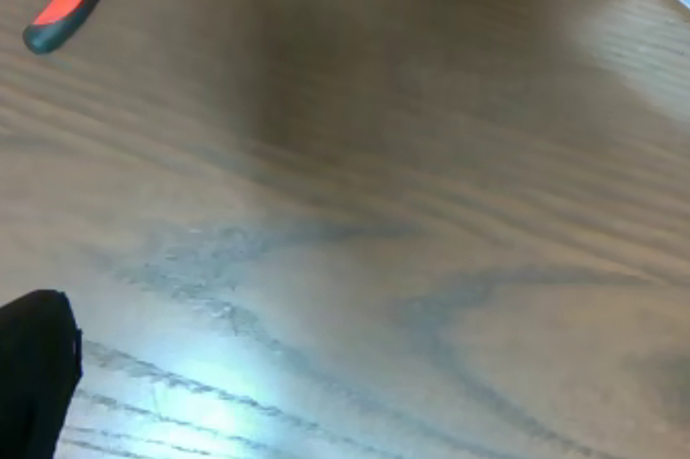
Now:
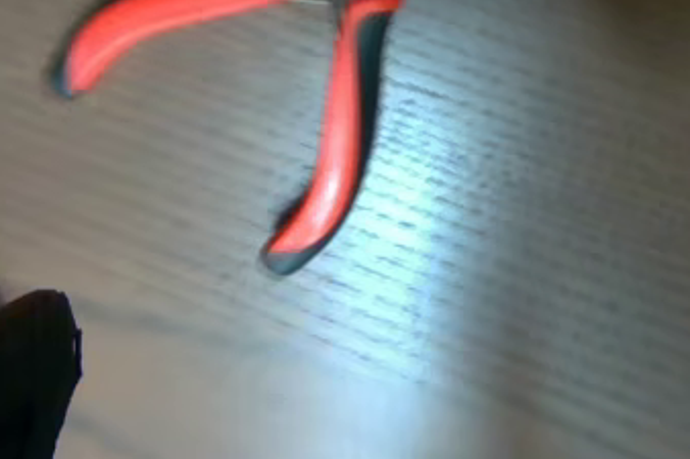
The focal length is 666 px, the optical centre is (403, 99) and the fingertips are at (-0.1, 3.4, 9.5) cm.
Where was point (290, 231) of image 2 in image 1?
[48, 9]
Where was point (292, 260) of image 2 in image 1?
[50, 34]
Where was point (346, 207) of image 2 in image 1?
out of view
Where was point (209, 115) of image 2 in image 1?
out of view
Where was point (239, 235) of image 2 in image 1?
[11, 43]
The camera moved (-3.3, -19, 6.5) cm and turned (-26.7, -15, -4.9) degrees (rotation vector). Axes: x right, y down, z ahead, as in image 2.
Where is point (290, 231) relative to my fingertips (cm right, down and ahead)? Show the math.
Same point in image 1: (48, 9)
Lens distortion: small
Corrected for the turn = (48, 9) rotated by (26.7, 15, 4.9) degrees = (228, -355)
Disparity in y = -355 − 231 = -586 px
Pixels from centre = -355 − 99 = -454 px
Depth = (focal length × move down − pixels from centre × move ahead) ÷ disparity = (666 × (-19) − (-454) × 6.5) ÷ (-586) = (-12654 − (-2951)) ÷ (-586) = -9703 ÷ (-586) = 16.6 cm
Right of the camera = (x − centre x) × depth ÷ focal length = (290 − 403) × 16.6 ÷ 666 = -2.8 cm
Down from the camera = (y − centre y) × depth ÷ focal length = (231 − 99) × 16.6 ÷ 666 = 3.3 cm
From the fingertips = (right, down, depth) − fingertips = (-2.8, 3.3, 16.6) − (-0.1, 3.4, 9.5) = (-2.7, -0.1, 7.1) cm
Is that point where the fingertips would close? no
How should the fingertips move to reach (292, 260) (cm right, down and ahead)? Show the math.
Same point in image 1: (50, 34)
Lens distortion: small
Corrected for the turn = (50, 34) rotated by (26.7, 15, 4.9) degrees = (233, -323)
Disparity in y = -323 − 260 = -583 px
Pixels from centre = -323 − 99 = -422 px
Depth = (focal length × move down − pixels from centre × move ahead) ÷ disparity = (666 × (-19) − (-422) × 6.5) ÷ (-583) = (-12654 − (-2743)) ÷ (-583) = -9911 ÷ (-583) = 17.0 cm
Right of the camera = (x − centre x) × depth ÷ focal length = (292 − 403) × 17.0 ÷ 666 = -2.8 cm
Down from the camera = (y − centre y) × depth ÷ focal length = (260 − 99) × 17.0 ÷ 666 = 4.1 cm
From the fingertips = (right, down, depth) − fingertips = (-2.8, 4.1, 17.0) − (-0.1, 3.4, 9.5) = (-2.7, 0.7, 7.5) cm
Is that point where the fingertips would close? no
